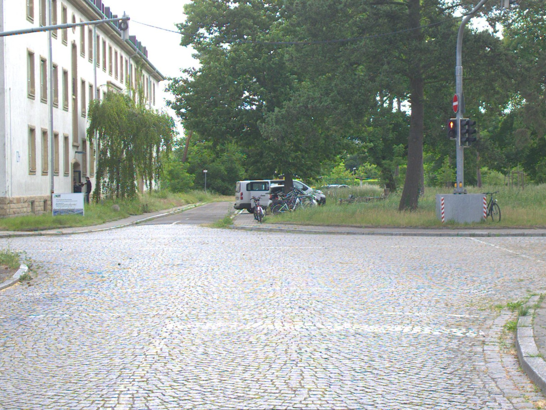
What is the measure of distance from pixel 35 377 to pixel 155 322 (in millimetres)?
3709

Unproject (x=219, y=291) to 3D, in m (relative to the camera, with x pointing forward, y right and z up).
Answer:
(16.62, -0.76, -1.23)

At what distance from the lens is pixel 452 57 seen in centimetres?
4040

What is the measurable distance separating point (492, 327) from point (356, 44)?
31.1 metres

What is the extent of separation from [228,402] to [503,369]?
2.88m

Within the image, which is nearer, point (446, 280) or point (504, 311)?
point (504, 311)

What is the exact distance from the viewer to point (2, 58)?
48592 mm

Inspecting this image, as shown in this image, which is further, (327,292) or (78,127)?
(78,127)

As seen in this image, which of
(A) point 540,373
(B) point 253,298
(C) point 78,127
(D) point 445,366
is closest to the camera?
(A) point 540,373

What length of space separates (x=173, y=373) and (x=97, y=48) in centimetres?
6250

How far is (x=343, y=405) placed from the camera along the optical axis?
27.2 feet

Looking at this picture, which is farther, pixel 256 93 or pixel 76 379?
pixel 256 93

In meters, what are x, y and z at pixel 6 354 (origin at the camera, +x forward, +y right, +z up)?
(11.00, -2.50, -1.39)

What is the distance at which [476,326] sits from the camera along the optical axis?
13024 mm

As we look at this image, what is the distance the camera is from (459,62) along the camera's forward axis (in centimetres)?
4029

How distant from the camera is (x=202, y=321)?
1310 centimetres

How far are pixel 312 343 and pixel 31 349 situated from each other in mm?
2689

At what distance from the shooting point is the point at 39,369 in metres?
10.0

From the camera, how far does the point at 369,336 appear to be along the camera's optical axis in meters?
11.9

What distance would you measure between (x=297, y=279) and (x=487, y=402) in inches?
394

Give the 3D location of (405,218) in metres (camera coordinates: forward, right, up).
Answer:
(39.42, 4.47, -0.45)

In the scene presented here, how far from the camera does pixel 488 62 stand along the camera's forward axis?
44236 mm

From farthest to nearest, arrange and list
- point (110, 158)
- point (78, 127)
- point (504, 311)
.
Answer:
point (110, 158), point (78, 127), point (504, 311)
